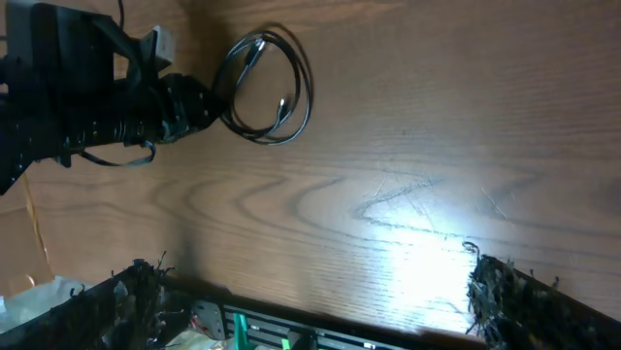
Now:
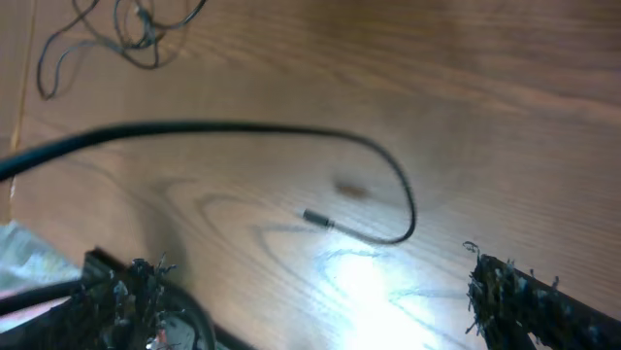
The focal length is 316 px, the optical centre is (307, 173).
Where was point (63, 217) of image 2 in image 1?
[90, 256]
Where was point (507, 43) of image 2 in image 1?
out of view
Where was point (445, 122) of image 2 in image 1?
[342, 39]
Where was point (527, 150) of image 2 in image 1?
[415, 34]
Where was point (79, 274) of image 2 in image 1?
hidden
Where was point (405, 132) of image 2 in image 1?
[315, 64]
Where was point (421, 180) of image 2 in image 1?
[343, 100]
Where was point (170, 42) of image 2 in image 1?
hidden
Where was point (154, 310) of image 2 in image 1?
on the gripper
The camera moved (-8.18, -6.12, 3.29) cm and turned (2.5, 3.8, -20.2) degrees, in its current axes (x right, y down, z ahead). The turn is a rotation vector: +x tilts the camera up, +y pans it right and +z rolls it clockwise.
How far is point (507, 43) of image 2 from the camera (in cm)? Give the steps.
Same point in image 1: out of view, so can't triangulate
Estimated depth ≈ 30.2 cm
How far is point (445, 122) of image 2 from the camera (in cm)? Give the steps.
Same point in image 1: (342, 39)
Lens distortion: small
Without the rotation = (342, 39) rotated by (-2.5, -3.8, 20.2) degrees = (361, 72)
Shift in x = 361 - 445 = -84 px
Pixels from centre = 361 - 307 = 54 px
Depth = (focal length · move right - pixels from centre · move ahead) / shift = (316 · (-8.18) - 54 · 3.29) / (-84) = (-2584.88 - 177.66) / (-84) = -2762.54 / (-84) = 32.9 cm
